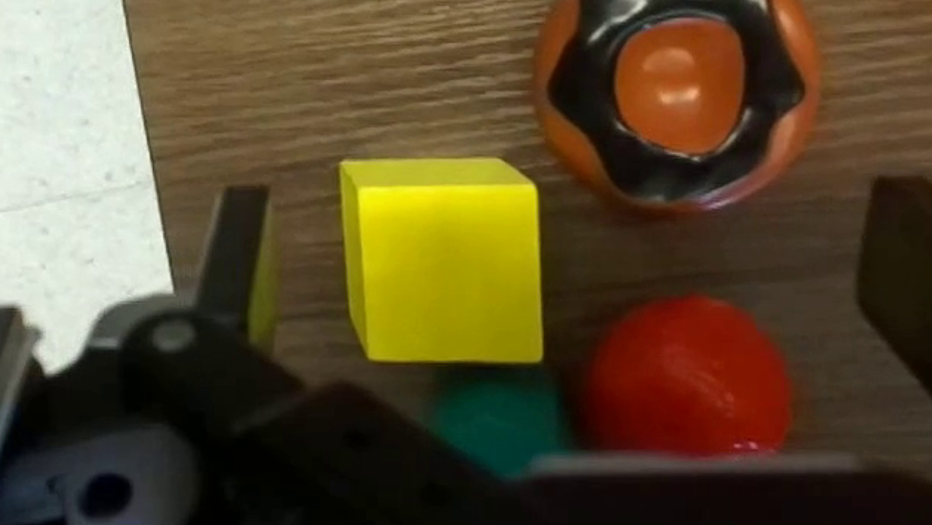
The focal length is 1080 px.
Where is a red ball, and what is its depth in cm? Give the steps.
Location: (683, 389)
Opposite edges: (587, 371), (788, 381)
Span in the image = sqrt((788 - 587)^2 + (381 - 371)^2) = 201 px
Real span: about 4.1 cm
Distance = focal length * real span / span in the image = 1080 * 4.1 / 201 = 22.0 cm
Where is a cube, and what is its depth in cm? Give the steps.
Location: (440, 214)
Opposite edges: (347, 261), (540, 261)
Span in the image = 540 - 347 = 193 px
Real span: about 4.3 cm
Distance = focal length * real span / span in the image = 1080 * 4.3 / 193 = 24.1 cm
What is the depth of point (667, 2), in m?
0.220
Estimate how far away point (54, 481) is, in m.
0.108
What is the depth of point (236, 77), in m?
0.264
